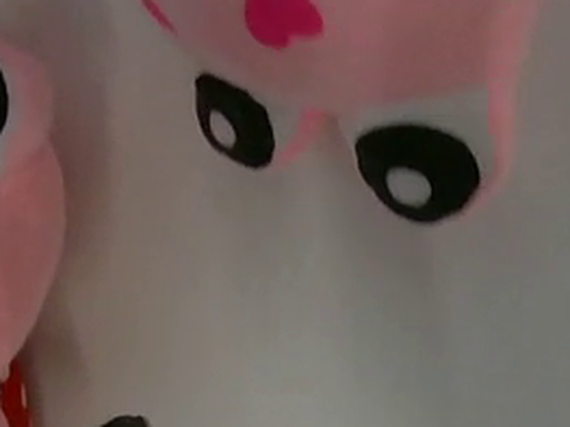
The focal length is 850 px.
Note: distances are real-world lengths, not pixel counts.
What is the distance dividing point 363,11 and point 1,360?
13.2 centimetres

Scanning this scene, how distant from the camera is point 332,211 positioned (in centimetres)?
24.5

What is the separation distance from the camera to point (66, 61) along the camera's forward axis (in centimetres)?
27.4

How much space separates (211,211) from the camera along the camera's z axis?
10.22 inches

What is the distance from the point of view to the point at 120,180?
271 mm

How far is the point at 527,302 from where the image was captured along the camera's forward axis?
8.92 inches

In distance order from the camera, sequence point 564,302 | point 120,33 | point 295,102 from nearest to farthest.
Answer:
point 295,102, point 564,302, point 120,33

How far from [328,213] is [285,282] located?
25 millimetres

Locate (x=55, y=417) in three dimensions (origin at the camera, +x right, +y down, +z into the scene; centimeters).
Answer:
(-7.8, 7.0, 29.0)

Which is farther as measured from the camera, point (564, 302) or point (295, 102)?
point (564, 302)

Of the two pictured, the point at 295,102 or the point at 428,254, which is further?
the point at 428,254

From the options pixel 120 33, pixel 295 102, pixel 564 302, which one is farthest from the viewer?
pixel 120 33

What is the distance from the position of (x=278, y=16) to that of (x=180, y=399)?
0.489 ft

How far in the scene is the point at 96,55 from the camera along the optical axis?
269mm

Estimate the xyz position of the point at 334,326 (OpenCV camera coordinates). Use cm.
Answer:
(1.5, 3.3, 24.8)

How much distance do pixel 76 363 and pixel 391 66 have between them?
0.165 m

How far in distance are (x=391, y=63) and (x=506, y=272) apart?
82 millimetres

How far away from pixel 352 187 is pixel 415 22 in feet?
0.262

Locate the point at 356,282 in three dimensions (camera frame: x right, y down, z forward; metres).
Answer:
(0.021, 0.020, 0.245)

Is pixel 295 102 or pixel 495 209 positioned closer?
pixel 295 102

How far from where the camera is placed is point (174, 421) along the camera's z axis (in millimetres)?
273

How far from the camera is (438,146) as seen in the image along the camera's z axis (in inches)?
6.83

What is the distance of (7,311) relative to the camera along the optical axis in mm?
223
